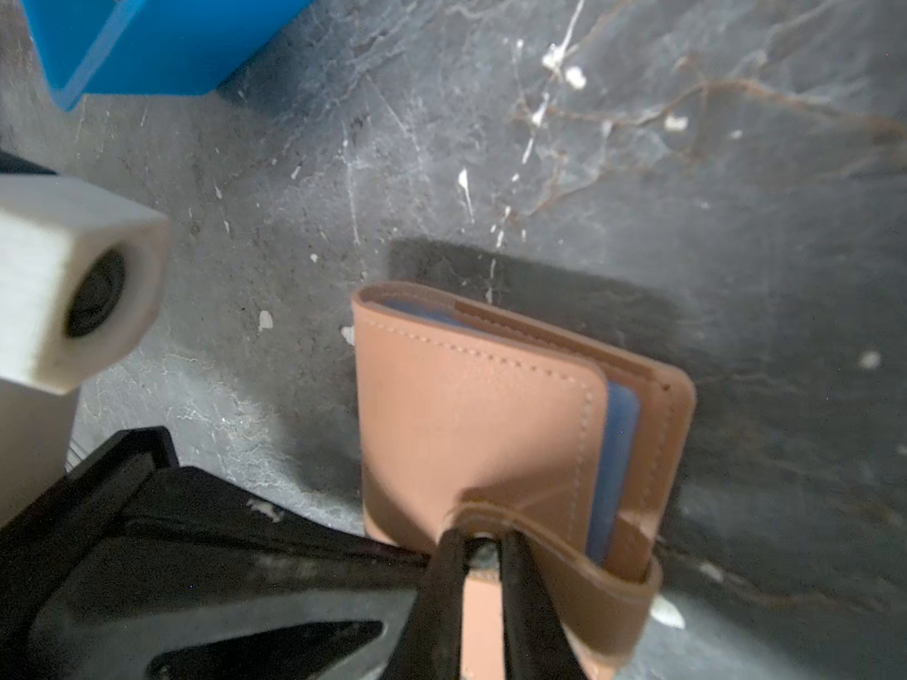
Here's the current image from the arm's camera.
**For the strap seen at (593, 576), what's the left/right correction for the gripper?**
2.4 cm to the right

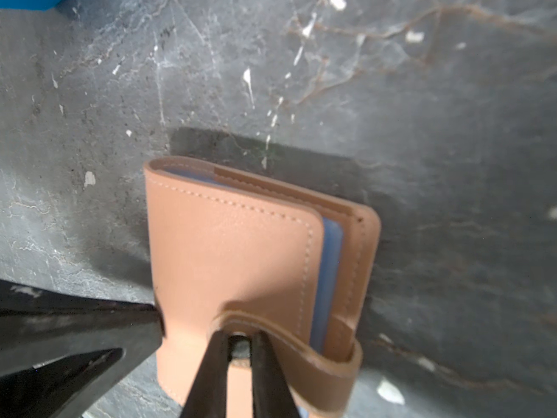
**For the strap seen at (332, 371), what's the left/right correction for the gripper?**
2.7 cm to the right

